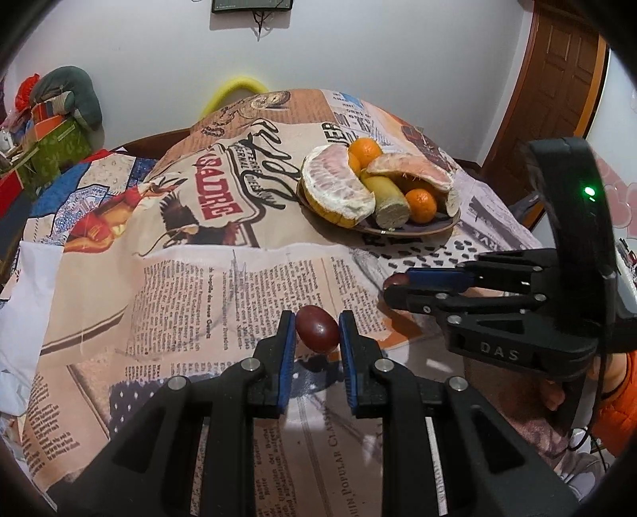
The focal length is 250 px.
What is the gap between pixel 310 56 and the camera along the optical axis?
3.327ft

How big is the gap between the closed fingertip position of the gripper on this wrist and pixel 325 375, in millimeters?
38

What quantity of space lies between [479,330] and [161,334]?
18.2 cm

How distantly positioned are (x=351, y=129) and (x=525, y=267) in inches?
17.45

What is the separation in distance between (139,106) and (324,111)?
122.1 cm

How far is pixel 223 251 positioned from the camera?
186 millimetres

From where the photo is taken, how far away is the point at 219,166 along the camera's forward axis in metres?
0.269

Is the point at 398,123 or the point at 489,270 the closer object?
the point at 489,270

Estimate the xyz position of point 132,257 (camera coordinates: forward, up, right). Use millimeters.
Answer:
(175, -1, -169)

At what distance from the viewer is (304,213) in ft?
0.795

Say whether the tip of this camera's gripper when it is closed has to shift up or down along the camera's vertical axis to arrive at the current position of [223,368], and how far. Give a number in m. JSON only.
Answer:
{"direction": "down", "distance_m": 0.031}

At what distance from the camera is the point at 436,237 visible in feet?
0.824

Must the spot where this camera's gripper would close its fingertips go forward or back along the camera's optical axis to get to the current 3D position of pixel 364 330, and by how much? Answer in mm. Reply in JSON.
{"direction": "forward", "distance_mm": 36}

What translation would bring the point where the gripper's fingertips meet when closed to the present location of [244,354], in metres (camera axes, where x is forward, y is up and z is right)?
(0.005, -0.025, -0.045)

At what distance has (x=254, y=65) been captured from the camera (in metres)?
0.976

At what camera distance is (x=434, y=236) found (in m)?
0.251

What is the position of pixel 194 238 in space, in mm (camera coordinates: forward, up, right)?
(186, 15, -105)

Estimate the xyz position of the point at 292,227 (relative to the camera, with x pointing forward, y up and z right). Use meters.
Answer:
(0.221, 0.027, -0.024)

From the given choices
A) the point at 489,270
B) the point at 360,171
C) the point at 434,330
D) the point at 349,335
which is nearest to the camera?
the point at 349,335

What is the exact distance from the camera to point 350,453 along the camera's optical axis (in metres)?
0.102

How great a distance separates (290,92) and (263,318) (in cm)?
55.4

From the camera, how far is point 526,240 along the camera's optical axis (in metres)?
0.309

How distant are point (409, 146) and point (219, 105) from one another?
3.695 ft

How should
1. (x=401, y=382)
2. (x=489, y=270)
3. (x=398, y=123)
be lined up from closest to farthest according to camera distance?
(x=401, y=382) < (x=489, y=270) < (x=398, y=123)

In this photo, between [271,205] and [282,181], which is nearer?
[271,205]
